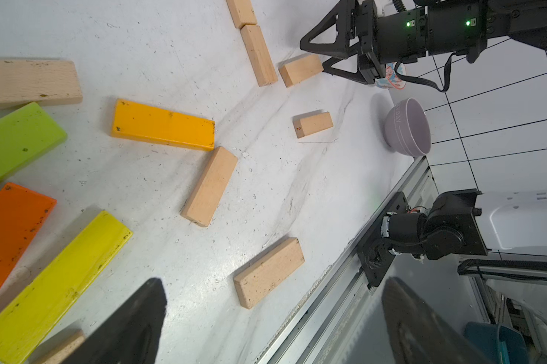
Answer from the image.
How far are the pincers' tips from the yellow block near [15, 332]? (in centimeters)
Close to 16.9 centimeters.
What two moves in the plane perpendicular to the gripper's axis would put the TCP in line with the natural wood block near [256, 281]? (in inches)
You'd move 0.4 inches to the left and 5.7 inches down.
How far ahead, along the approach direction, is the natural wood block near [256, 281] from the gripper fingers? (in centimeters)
Estimated 11.0 centimeters.
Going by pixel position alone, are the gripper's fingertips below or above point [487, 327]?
The gripper's fingertips appear above point [487, 327] in the photo.
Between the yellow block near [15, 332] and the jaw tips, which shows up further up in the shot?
The jaw tips are further up in the shot.
